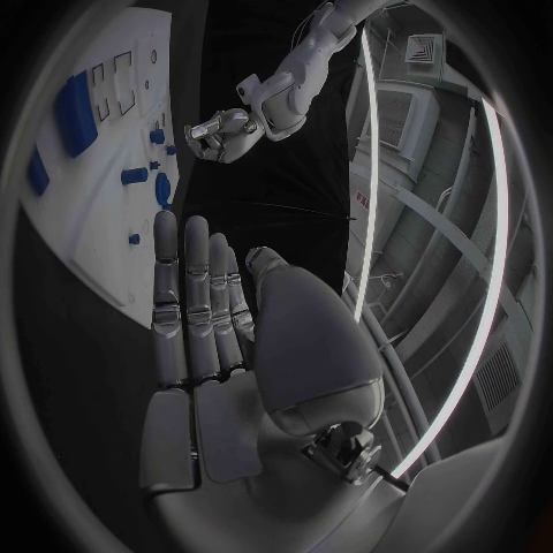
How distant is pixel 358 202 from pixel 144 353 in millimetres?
2930

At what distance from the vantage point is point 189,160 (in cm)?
50.9

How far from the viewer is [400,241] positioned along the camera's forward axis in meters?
2.07

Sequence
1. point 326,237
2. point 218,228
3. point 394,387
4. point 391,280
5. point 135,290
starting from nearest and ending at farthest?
point 135,290
point 218,228
point 326,237
point 394,387
point 391,280

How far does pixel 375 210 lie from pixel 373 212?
24 mm

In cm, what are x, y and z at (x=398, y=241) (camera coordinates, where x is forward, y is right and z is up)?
(210.5, 215.1, 46.7)

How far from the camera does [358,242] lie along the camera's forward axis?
2.36 meters

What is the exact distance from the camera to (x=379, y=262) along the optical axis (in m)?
2.41

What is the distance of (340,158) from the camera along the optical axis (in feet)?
3.25

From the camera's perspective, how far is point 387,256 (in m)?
2.29

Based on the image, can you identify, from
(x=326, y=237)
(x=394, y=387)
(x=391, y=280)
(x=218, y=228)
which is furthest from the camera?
(x=391, y=280)

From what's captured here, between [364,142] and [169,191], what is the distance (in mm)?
3176

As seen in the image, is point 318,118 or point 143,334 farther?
point 318,118

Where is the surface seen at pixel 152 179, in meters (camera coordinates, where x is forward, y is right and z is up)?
(0.238, -0.241, 0.157)

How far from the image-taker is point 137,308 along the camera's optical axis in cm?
20.7

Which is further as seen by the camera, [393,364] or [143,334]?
[393,364]

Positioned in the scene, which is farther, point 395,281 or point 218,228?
point 395,281

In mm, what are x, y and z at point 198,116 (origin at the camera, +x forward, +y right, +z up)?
(547, -348, 608)

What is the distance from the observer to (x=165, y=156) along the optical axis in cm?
28.3

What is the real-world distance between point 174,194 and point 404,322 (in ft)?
10.65

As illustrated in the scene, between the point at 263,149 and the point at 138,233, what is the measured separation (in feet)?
2.64

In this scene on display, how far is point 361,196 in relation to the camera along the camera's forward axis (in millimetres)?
2256

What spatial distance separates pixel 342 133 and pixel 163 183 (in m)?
1.31
